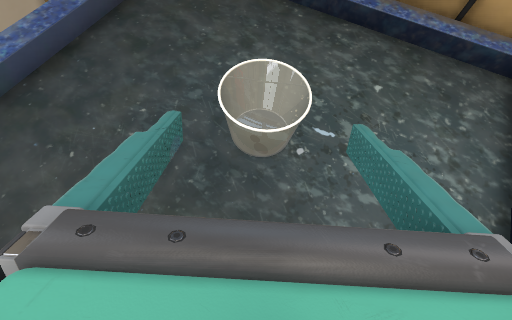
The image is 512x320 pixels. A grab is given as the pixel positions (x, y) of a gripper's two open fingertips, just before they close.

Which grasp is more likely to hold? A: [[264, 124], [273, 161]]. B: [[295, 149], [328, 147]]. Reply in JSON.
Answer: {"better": "A", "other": "finger_hits_object"}

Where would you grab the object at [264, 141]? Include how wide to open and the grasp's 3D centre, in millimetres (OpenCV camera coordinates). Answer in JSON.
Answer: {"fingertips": [[211, 102], [235, 105]], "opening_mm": 30, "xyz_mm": [-41, -70, 335]}

